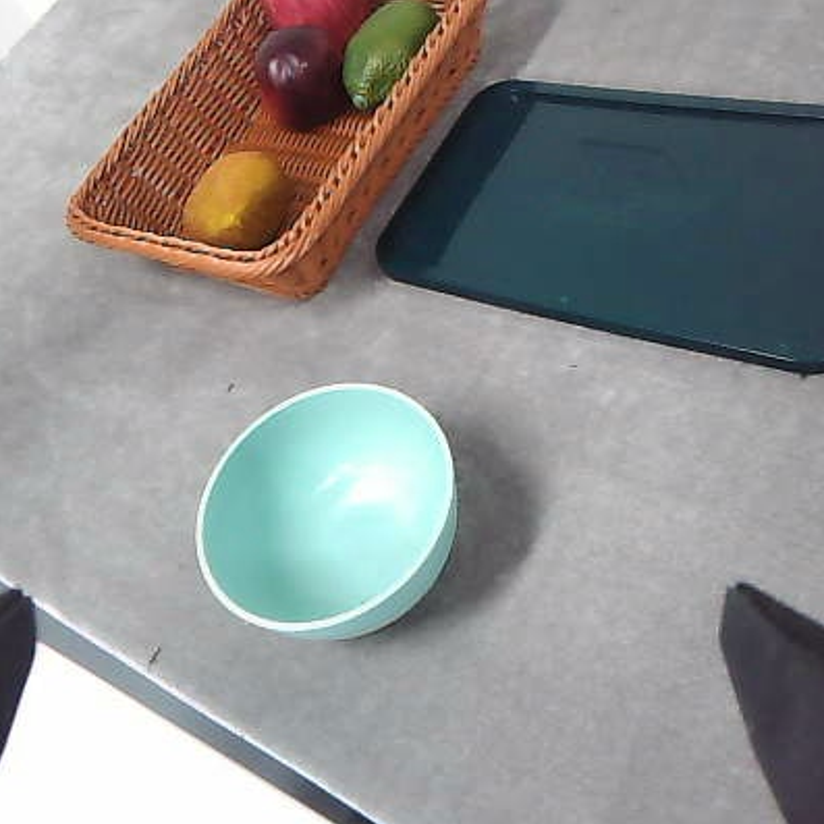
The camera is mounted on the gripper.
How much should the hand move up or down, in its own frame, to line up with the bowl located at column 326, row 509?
14.7 centimeters down

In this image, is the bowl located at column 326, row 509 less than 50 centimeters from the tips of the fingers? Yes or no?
yes

